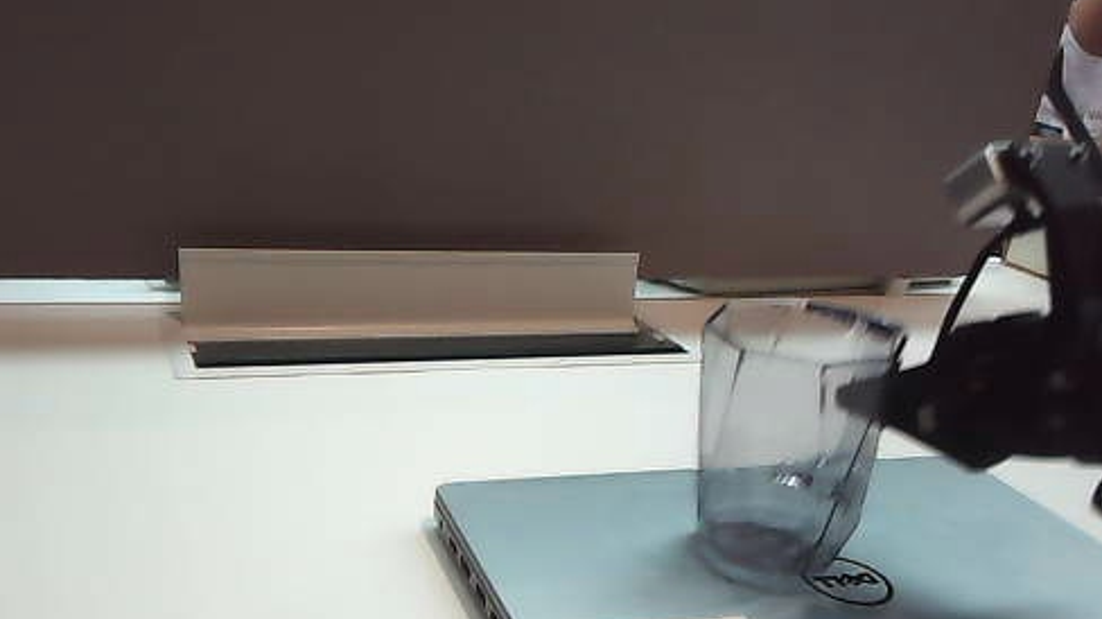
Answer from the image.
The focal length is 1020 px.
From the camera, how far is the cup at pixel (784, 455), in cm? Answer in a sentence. The range from the camera to the cup at pixel (784, 455) is 43.6cm.
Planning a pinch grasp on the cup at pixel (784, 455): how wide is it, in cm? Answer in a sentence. The true width of the cup at pixel (784, 455) is 7.5cm.
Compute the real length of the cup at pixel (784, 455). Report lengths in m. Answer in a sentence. The longest side of the cup at pixel (784, 455) is approximately 0.130m.
